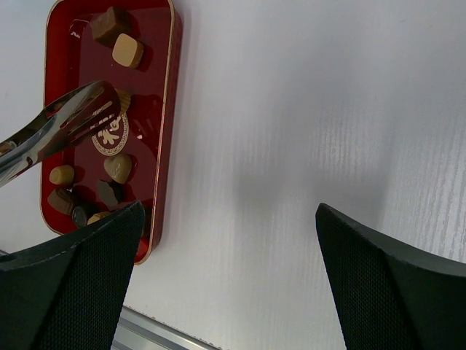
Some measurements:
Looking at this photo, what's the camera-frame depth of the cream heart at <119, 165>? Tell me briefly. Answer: Roughly 26.5 centimeters from the viewpoint.
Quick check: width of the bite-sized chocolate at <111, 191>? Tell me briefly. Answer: About 2.4 centimeters, judging by the image.
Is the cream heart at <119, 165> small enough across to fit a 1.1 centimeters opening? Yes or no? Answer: No
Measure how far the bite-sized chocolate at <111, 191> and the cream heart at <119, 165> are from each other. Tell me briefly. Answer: About 2.6 centimeters.
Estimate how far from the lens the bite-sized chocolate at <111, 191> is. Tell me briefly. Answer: Estimated at 26.7 centimeters.
